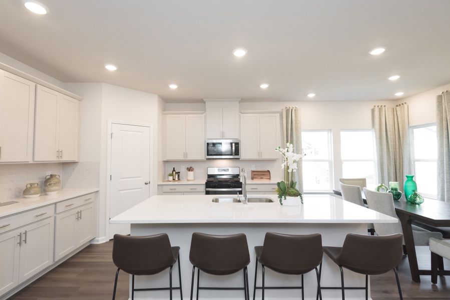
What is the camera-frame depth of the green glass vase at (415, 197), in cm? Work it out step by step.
Edge pixels: (407, 199), (424, 199)
Actual size across the line of sight ≈ 21.4 cm
Apparent size = 424 - 407 = 17 px
Focal length ≈ 220 px
Distance from the camera = focal length * actual size / apparent size = 220 * 21.4 / 17 = 276.9 cm
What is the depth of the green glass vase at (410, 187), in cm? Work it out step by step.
Edge pixels: (405, 175), (407, 200)
Actual size across the line of sight ≈ 34.0 cm
Apparent size = sqrt((407 - 405)^2 + (200 - 175)^2) = 25 px
Distance from the camera = focal length * actual size / apparent size = 220 * 34.0 / 25 = 299.2 cm
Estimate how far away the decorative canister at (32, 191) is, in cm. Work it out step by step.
Edge pixels: (23, 191), (40, 191)
Actual size across the line of sight ≈ 22.6 cm
Apparent size = 40 - 23 = 17 px
Distance from the camera = focal length * actual size / apparent size = 220 * 22.6 / 17 = 292.5 cm
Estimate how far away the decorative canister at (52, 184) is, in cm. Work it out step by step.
Edge pixels: (52, 173), (52, 194)
Actual size across the line of sight ≈ 29.2 cm
Apparent size = 194 - 173 = 21 px
Distance from the camera = focal length * actual size / apparent size = 220 * 29.2 / 21 = 305.9 cm
